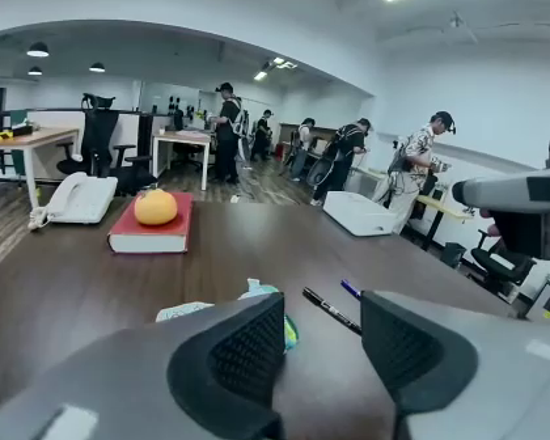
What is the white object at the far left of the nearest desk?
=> A telephone
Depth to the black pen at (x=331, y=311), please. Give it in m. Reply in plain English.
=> Around 0.34 metres.
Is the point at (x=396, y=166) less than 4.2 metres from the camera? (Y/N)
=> Y.
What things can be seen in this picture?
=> Desks, office chairs, people, a telephone, a book, a round orange fruit, pens and gripper jaws
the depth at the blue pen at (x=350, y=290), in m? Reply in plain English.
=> About 0.40 metres from the camera.
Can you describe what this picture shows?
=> A gripper reaches over a dark wooden desk with several items on it, while people wearing caps stand in the office room behind.
